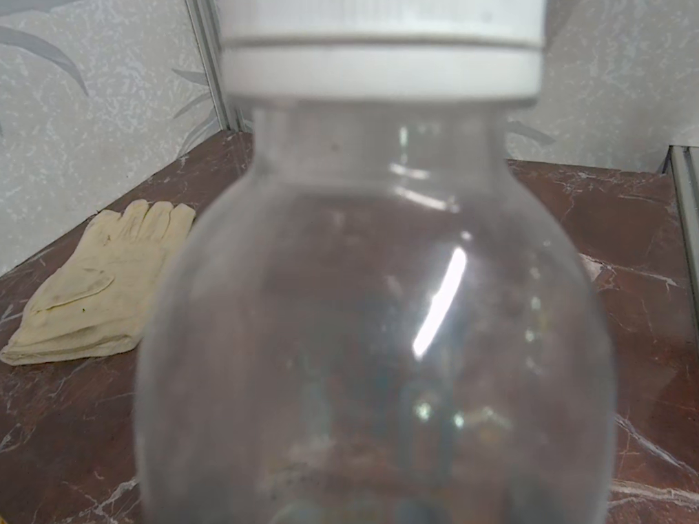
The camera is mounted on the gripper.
Please tell me the depth of the spot at (x=616, y=263) as seen from the camera. Use inches.
17.8
Say whether the spot at (x=622, y=447) is located less than 30 inches from the camera that shot this. Reply YES or NO.
YES.
Which object, the spot at (x=93, y=474) or the spot at (x=99, y=63), has more distance to the camera?
spot at (x=99, y=63)
Which one is farther, camera-wise: the spot at (x=592, y=137) or the spot at (x=198, y=86)?
spot at (x=198, y=86)
